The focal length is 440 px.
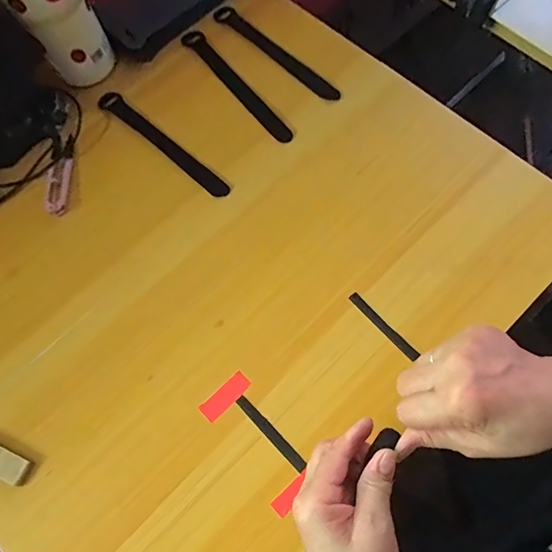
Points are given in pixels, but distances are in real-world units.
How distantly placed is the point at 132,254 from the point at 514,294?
40.5 cm

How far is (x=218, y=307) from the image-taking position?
47.6 centimetres

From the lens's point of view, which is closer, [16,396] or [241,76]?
[16,396]

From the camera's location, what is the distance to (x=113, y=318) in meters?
0.469

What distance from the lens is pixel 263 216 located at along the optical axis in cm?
49.8

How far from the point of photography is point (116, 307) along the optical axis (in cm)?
47.5

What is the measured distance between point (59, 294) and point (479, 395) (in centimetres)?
42.1

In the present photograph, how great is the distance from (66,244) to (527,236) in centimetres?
47.8

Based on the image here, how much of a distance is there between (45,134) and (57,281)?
16.9cm

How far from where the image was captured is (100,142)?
536mm

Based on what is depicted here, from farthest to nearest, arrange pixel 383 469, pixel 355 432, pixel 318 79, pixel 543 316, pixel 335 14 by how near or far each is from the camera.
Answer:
1. pixel 335 14
2. pixel 543 316
3. pixel 318 79
4. pixel 355 432
5. pixel 383 469

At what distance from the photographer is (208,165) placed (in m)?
0.509

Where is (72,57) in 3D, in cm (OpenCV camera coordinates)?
(-21.2, -22.5, 55.0)

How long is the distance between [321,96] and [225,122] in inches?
4.28

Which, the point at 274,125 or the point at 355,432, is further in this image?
the point at 274,125

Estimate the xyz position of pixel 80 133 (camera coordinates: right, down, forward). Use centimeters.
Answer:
(-21.0, -14.8, 54.8)

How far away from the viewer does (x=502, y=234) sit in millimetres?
444

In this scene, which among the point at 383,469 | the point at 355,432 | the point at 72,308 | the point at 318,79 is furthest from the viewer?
the point at 318,79

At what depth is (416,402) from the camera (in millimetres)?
260

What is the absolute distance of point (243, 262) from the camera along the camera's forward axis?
48.7cm

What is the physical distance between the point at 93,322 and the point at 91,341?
0.80 inches

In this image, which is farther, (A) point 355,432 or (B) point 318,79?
(B) point 318,79

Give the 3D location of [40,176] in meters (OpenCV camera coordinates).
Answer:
(-0.247, -0.099, 0.532)
